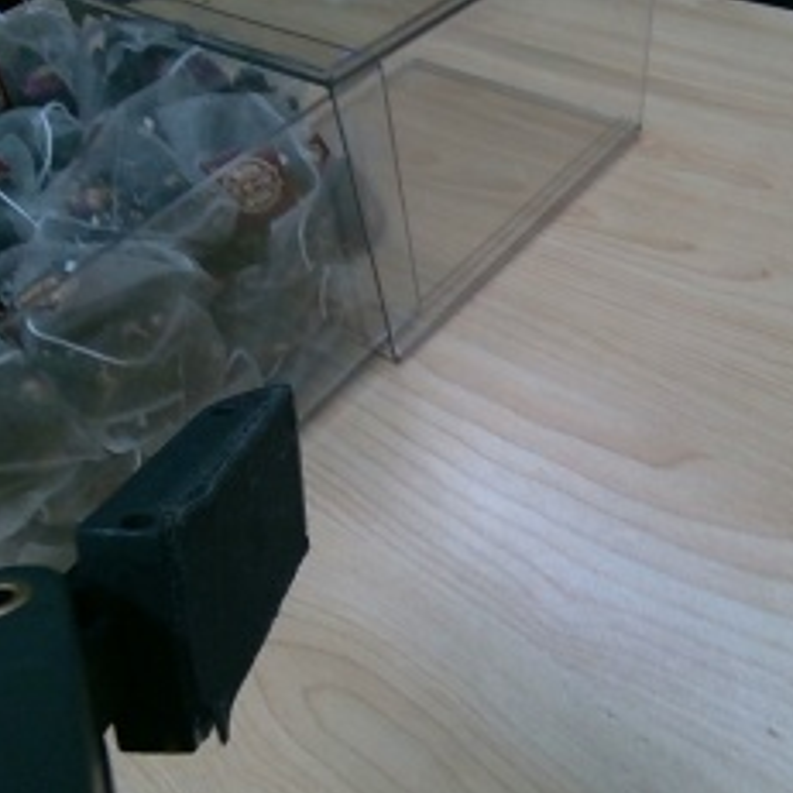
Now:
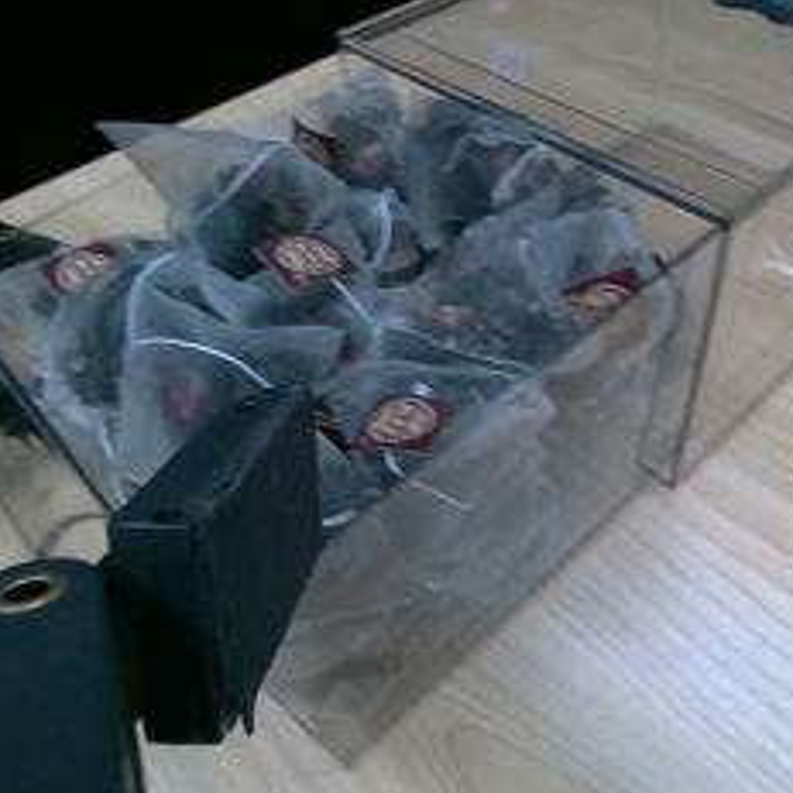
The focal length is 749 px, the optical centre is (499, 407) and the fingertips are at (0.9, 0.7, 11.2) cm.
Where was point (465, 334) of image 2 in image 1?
[106, 211]
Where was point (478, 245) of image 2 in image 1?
[106, 129]
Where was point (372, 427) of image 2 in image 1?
[19, 302]
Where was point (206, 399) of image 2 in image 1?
out of view
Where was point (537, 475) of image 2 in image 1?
[214, 340]
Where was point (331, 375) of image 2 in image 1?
out of view
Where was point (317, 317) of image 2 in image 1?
out of view
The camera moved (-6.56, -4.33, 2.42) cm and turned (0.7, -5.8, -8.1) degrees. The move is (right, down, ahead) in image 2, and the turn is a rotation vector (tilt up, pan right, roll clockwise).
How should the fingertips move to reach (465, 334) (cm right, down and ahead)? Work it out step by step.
Match in image 1: (106, 211)
Lens distortion: small
With the camera's turn undone = (106, 211) rotated by (-0.7, 5.8, 8.1) degrees = (228, 183)
Parallax in x = 228 - 465 = -237 px
Pixels from centre = 228 - 499 = -271 px
Depth = (focal length * move right - pixels from centre * move ahead) / parallax = (749 * (-6.56) - (-271) * 2.42) / (-237) = (-4913.44 - (-655.82)) / (-237) = -4257.62 / (-237) = 18.0 cm
Right of the camera = (x - centre x) * depth / focal length = (465 - 499) * 18.0 / 749 = -0.8 cm
Down from the camera = (y - centre y) * depth / focal length = (334 - 407) * 18.0 / 749 = -1.8 cm
Offset = (right, down, depth) - fingertips = (-0.8, -1.8, 18.0) - (0.9, 0.7, 11.2) = (-1.7, -2.5, 6.8) cm
Would closing now pinch that exact spot? no
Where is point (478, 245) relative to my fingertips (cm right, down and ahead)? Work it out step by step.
Match in image 1: (106, 129)
Lens distortion: small
With the camera's turn undone = (106, 129) rotated by (-0.7, 5.8, 8.1) degrees = (239, 106)
Parallax in x = 239 - 478 = -239 px
Pixels from centre = 239 - 499 = -260 px
Depth = (focal length * move right - pixels from centre * move ahead) / parallax = (749 * (-6.56) - (-260) * 2.42) / (-239) = (-4913.44 - (-629.2)) / (-239) = -4284.24 / (-239) = 17.9 cm
Right of the camera = (x - centre x) * depth / focal length = (478 - 499) * 17.9 / 749 = -0.5 cm
Down from the camera = (y - centre y) * depth / focal length = (245 - 407) * 17.9 / 749 = -3.9 cm
Offset = (right, down, depth) - fingertips = (-0.5, -3.9, 17.9) - (0.9, 0.7, 11.2) = (-1.4, -4.6, 6.7) cm
Would closing now pinch that exact spot? no
